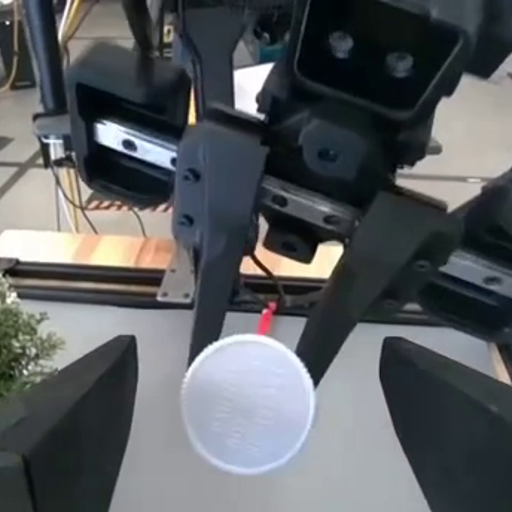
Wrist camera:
Input: i need the depth for the white cap
Output: Depth: 95 millimeters.
Input: Which side of the fingers is the white cap on, and how far over?
Output: Approximately 3 millimeters left.
